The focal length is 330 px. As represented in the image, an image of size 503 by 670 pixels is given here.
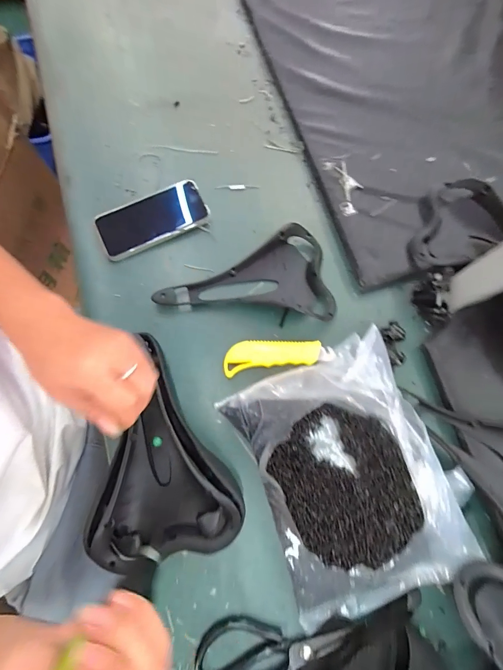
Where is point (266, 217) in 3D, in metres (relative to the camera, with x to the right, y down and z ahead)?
(0.023, -0.183, 0.518)

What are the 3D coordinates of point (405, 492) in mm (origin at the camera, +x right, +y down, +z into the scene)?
(180, 184, 387)

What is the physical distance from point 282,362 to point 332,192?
0.908ft

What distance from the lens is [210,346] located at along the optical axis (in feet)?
1.579

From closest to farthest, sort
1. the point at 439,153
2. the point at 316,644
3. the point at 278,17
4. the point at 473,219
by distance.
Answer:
the point at 316,644, the point at 473,219, the point at 439,153, the point at 278,17

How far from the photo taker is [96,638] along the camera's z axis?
181 millimetres

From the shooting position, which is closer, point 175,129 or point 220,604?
point 220,604

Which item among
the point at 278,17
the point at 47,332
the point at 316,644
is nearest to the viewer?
the point at 47,332

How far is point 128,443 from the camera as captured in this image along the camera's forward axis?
0.371m

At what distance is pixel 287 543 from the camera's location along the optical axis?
0.383 metres

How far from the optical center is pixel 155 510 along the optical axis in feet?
1.206

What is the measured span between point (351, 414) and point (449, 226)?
1.088 ft

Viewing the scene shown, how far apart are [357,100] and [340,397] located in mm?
509

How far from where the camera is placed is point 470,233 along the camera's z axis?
497mm

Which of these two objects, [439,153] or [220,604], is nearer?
[220,604]

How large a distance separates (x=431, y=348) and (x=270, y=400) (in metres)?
0.234

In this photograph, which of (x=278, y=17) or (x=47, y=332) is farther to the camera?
(x=278, y=17)

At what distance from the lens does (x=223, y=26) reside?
62.8 cm

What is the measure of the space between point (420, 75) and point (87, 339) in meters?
0.701

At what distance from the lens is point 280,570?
0.393m

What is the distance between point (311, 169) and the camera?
538mm

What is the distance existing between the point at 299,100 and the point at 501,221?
378 millimetres

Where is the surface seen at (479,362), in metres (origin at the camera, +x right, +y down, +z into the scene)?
(0.304, 0.036, 0.443)
